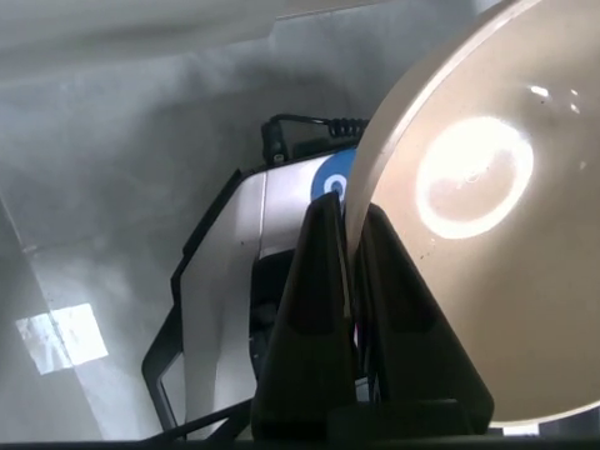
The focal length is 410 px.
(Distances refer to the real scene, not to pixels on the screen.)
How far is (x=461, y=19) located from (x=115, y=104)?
22.45 inches

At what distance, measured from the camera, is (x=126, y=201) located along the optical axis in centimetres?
62.5

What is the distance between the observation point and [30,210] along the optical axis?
600 millimetres

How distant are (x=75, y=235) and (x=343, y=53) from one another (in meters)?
0.500

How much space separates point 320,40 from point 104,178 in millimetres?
387

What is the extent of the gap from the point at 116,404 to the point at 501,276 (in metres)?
0.744

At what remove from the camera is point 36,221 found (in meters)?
0.607

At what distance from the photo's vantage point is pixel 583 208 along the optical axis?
0.181 metres

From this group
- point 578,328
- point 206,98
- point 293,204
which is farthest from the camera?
point 206,98

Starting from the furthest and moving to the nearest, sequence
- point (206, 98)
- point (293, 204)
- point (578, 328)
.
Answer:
point (206, 98), point (293, 204), point (578, 328)

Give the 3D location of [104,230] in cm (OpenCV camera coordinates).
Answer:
(-30.0, 0.9, 63.0)

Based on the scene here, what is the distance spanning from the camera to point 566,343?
0.170 meters

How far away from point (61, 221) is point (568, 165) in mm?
647

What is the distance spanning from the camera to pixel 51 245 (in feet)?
2.035

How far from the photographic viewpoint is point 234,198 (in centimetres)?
43.3

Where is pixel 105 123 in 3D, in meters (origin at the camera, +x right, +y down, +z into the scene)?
(-0.279, -0.146, 0.591)

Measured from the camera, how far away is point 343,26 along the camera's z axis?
625 millimetres

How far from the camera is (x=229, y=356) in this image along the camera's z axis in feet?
1.623

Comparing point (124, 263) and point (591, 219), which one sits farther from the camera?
point (124, 263)

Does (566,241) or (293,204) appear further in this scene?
(293,204)

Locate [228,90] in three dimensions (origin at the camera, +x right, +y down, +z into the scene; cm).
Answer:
(-10.7, -20.2, 61.4)

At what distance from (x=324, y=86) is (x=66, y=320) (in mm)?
560

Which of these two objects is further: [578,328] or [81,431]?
[81,431]
